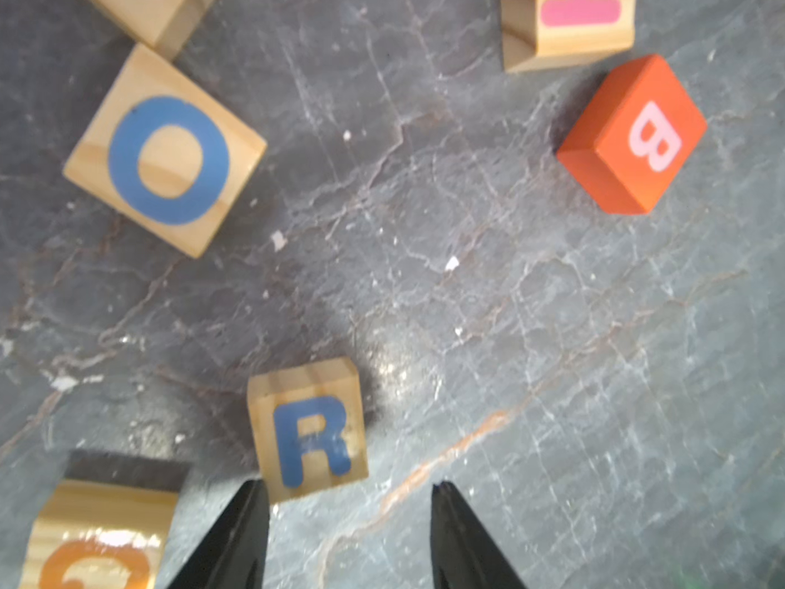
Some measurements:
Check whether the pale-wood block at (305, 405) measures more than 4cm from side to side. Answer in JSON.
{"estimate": false}

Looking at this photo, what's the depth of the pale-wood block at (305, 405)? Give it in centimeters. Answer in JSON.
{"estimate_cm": 9.6}

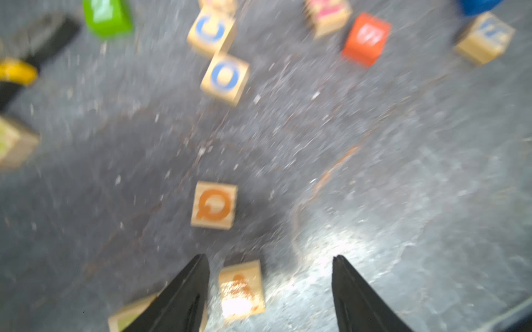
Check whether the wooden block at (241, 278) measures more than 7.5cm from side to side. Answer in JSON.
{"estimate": false}

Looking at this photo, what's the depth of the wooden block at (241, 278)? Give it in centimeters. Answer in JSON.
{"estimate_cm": 13.5}

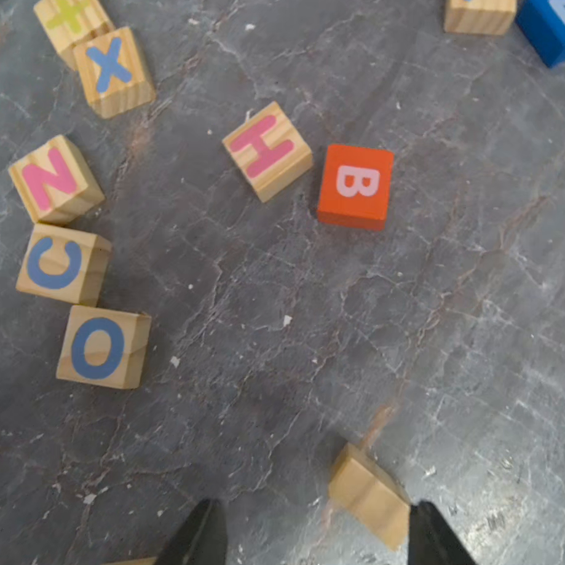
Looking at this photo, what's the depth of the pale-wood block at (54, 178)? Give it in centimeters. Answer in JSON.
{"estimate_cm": 18.7}

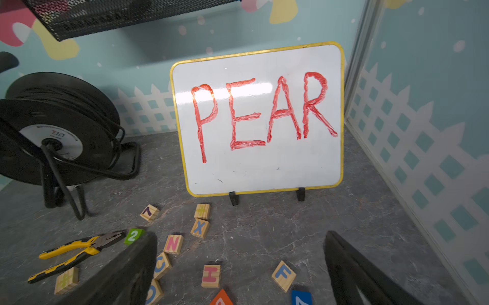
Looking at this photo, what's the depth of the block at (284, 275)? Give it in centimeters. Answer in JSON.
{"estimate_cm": 28.8}

